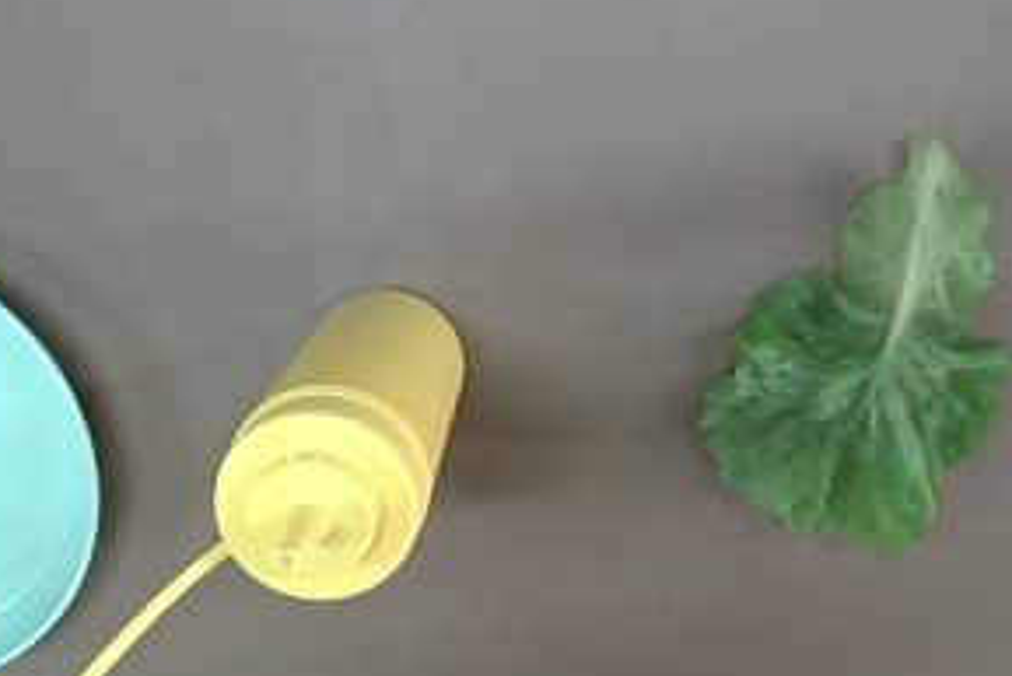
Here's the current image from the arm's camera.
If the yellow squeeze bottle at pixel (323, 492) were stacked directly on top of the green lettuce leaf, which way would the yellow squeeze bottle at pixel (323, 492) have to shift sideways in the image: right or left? Right
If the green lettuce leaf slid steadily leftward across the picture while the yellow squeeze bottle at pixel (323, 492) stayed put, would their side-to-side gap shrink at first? Yes
